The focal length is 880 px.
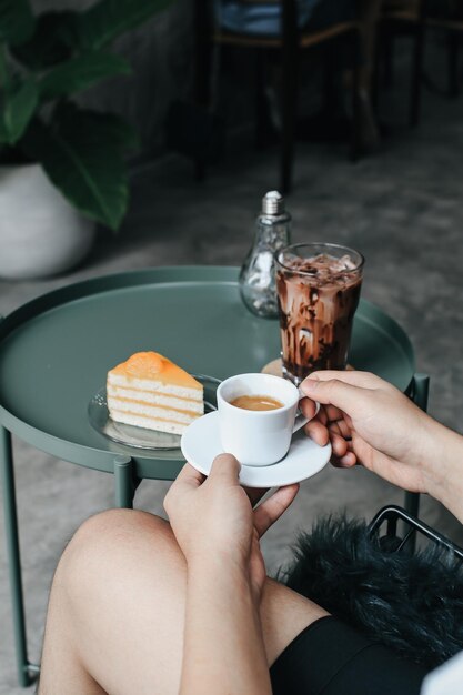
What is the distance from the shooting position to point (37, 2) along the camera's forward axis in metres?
3.03

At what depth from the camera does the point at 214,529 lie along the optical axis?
755 millimetres

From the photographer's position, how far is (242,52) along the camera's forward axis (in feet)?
13.3

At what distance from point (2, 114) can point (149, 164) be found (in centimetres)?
120

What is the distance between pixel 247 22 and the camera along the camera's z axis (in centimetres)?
347

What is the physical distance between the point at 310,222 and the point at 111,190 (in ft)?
3.30

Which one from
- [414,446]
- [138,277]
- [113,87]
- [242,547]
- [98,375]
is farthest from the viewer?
[113,87]

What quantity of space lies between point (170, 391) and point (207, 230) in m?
2.19

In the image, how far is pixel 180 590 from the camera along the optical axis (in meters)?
0.79

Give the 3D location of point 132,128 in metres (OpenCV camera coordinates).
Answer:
(-0.30, -0.66, 2.67)

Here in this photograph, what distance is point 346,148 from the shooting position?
4.15m

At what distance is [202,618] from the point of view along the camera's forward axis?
2.25ft

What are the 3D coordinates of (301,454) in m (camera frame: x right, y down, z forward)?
(0.07, 0.11, 0.94)

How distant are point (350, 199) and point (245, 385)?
2.68 meters

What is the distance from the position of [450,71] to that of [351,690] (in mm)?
4877

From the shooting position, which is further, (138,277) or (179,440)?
(138,277)

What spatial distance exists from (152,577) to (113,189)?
1818 mm

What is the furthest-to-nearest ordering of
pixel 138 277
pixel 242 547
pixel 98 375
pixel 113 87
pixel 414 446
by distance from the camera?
pixel 113 87 → pixel 138 277 → pixel 98 375 → pixel 414 446 → pixel 242 547

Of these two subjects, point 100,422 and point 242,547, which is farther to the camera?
point 100,422

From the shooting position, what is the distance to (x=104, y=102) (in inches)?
136

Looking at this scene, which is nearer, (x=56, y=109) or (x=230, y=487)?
(x=230, y=487)

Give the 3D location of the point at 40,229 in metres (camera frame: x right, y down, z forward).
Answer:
(-0.57, -0.35, 2.63)

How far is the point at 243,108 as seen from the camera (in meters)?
4.26
